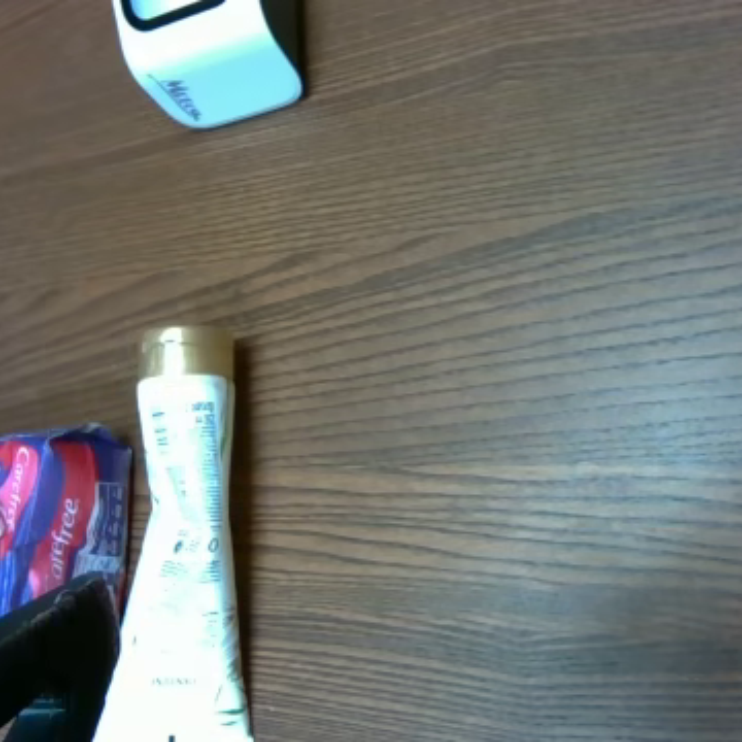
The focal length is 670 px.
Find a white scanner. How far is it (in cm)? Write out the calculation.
Position in the image: (209, 50)
Edge pixels: (128, 63), (297, 63)
Size in pixels = 297 - 128 = 169 px
True size ~ 9.3 cm
Depth = focal length * true size / size in pixels = 670 * 9.3 / 169 = 36.9 cm
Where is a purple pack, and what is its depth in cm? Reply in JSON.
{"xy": [13, 501], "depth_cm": 32.9}
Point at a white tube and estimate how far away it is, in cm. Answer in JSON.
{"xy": [178, 683], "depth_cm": 30.9}
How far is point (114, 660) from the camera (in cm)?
9.7
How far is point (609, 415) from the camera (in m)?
0.302
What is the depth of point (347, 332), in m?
0.354
